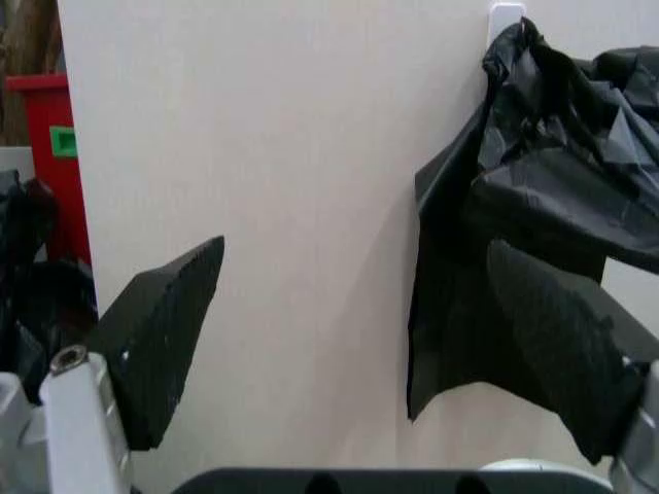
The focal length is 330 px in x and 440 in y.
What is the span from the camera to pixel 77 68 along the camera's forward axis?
0.442 metres

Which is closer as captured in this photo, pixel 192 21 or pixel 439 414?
pixel 192 21

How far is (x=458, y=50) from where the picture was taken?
467 mm

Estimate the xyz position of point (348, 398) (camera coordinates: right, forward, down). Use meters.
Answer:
(0.034, 0.560, 0.188)

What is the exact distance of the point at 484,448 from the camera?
59.9 centimetres

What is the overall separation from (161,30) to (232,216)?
20.6cm

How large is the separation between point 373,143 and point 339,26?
0.127 m

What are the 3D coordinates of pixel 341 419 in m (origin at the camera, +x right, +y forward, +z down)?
(0.022, 0.567, 0.217)

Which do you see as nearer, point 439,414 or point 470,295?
point 470,295

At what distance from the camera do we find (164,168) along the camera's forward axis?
1.552ft

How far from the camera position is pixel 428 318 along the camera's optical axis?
1.507ft

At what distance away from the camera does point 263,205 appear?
0.490 meters

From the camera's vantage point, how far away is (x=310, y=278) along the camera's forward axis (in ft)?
1.691

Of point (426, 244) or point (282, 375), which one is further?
point (282, 375)

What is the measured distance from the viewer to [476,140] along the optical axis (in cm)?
43.2

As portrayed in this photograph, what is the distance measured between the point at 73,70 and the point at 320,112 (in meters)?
0.333

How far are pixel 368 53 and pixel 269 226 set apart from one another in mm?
231

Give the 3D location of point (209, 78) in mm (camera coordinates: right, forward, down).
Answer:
(-162, 454, -174)

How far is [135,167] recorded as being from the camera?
18.53 inches

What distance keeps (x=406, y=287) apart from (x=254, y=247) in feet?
0.782

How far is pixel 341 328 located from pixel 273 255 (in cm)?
13.9
